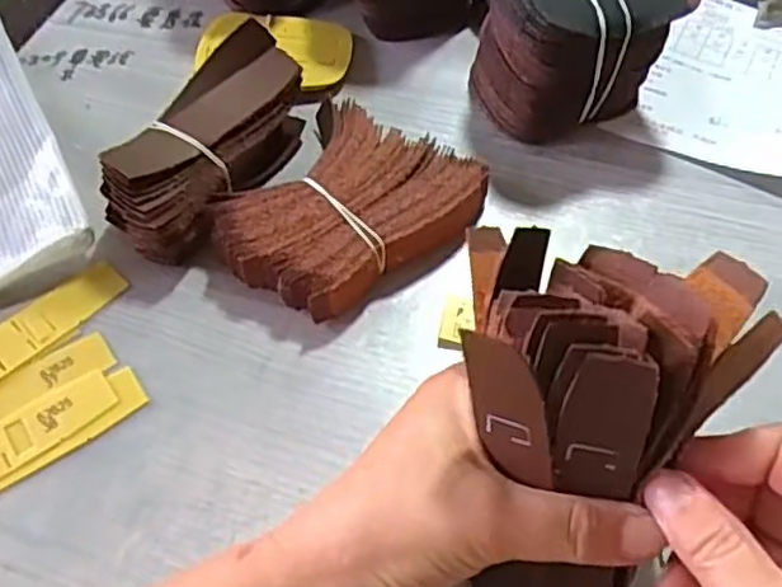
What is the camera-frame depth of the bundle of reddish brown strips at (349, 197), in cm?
41.1
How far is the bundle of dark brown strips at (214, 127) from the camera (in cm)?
42.3
